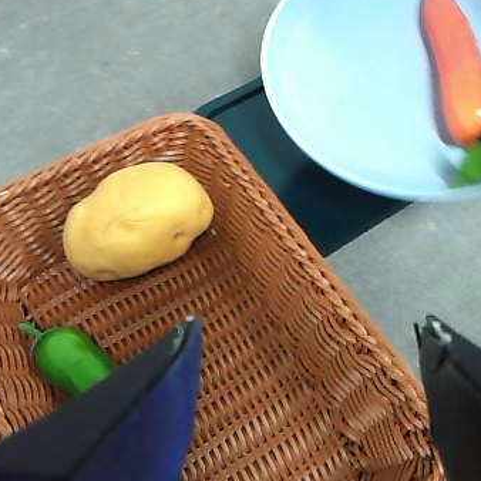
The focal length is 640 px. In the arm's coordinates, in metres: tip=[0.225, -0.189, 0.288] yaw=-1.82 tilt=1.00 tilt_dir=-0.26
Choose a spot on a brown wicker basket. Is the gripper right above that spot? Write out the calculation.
Brown wicker basket: pixel (312, 453)
Going straight down, the gripper lands: below the image
Offset right in the image ≈ 0.000 m
Offset up in the image ≈ 0.060 m
Image right, in the arm's axes = (cos(yaw), sin(yaw)) = (cos(-1.82), sin(-1.82)) = (-0.247, -0.969)
Image up, in the arm's axes = (-sin(yaw), cos(yaw)) = (0.969, -0.247)
Move = offset right × image right + offset up × image up = 0.000 × (-0.247, -0.969) + 0.060 × (0.969, -0.247) = (0.058, -0.015) m
Target = tip + move = (0.225, -0.189) + (0.058, -0.015) = (0.283, -0.204) m
Length of the move = √(0.058² + (-0.015)²) = 0.060 m
Lined up (within 0.02 m)? 0.060 ≥ 0.02, so no
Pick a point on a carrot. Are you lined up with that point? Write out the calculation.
Carrot: pixel (477, 108)
Going straight down, the gripper lands: below the image
Offset right in the image ≈ 0.120 m
Offset up in the image ≈ 0.282 m
Image right, in the arm's axes = (cos(yaw), sin(yaw)) = (cos(-1.82), sin(-1.82)) = (-0.247, -0.969)
Image up, in the arm's axes = (-sin(yaw), cos(yaw)) = (0.969, -0.247)
Move = offset right × image right + offset up × image up = 0.120 × (-0.247, -0.969) + 0.282 × (0.969, -0.247) = (0.244, -0.186) m
Target = tip + move = (0.225, -0.189) + (0.244, -0.186) = (0.469, -0.375) m
Length of the move = √(0.244² + (-0.186)²) = 0.307 m
Lined up (within 0.02 m)? 0.307 ≥ 0.02, so no
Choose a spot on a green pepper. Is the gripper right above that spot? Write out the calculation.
Green pepper: pixel (71, 363)
Going straight down, the gripper lands: below the image
Offset right in the image ≈ -0.134 m
Offset up in the image ≈ 0.098 m
Image right, in the arm's axes = (cos(yaw), sin(yaw)) = (cos(-1.82), sin(-1.82)) = (-0.247, -0.969)
Image up, in the arm's axes = (-sin(yaw), cos(yaw)) = (0.969, -0.247)
Move = offset right × image right + offset up × image up = -0.134 × (-0.247, -0.969) + 0.098 × (0.969, -0.247) = (0.128, 0.106) m
Target = tip + move = (0.225, -0.189) + (0.128, 0.106) = (0.353, -0.083) m
Length of the move = √(0.128² + 0.106²) = 0.166 m
Lined up (within 0.02 m)? 0.166 ≥ 0.02, so no
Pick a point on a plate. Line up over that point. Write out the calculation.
Plate: pixel (345, 54)
Going straight down, the gripper lands: below the image
Offset right in the image ≈ 0.028 m
Offset up in the image ≈ 0.360 m
Image right, in the arm's axes = (cos(yaw), sin(yaw)) = (cos(-1.82), sin(-1.82)) = (-0.247, -0.969)
Image up, in the arm's axes = (-sin(yaw), cos(yaw)) = (0.969, -0.247)
Move = offset right × image right + offset up × image up = 0.028 × (-0.247, -0.969) + 0.360 × (0.969, -0.247) = (0.342, -0.116) m
Target = tip + move = (0.225, -0.189) + (0.342, -0.116) = (0.567, -0.305) m
Length of the move = √(0.342² + (-0.116)²) = 0.361 m
Already lined up (within 0.02 m)? 0.361 ≥ 0.02, so no
